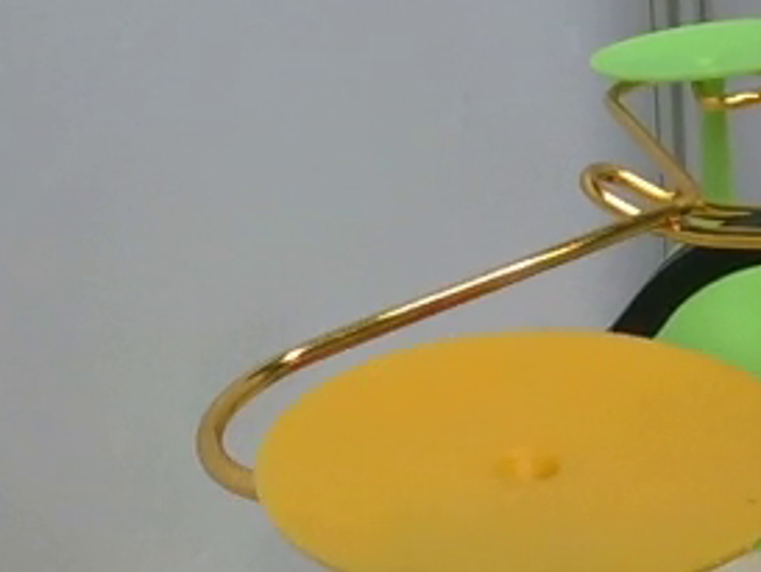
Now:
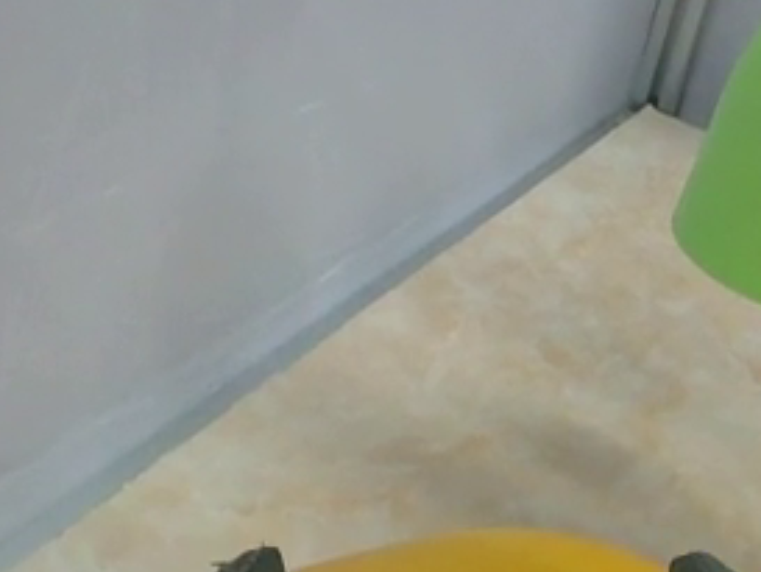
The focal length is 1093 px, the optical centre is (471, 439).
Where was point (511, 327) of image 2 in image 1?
hidden
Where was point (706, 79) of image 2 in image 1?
hidden
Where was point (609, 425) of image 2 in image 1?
out of view
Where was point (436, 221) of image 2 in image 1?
hidden
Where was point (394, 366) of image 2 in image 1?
out of view
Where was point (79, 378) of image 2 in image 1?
out of view
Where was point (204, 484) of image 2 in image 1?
out of view
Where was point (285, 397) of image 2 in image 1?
out of view
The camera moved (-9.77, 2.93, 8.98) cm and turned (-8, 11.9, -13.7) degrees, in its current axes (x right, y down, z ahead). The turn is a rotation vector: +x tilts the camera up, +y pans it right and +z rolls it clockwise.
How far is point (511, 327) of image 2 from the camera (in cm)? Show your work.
Match in image 1: hidden, so can't triangulate
Estimated depth ≈ 49.4 cm
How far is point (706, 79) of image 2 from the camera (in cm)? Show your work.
Match in image 1: hidden, so can't triangulate
Estimated depth ≈ 73.3 cm
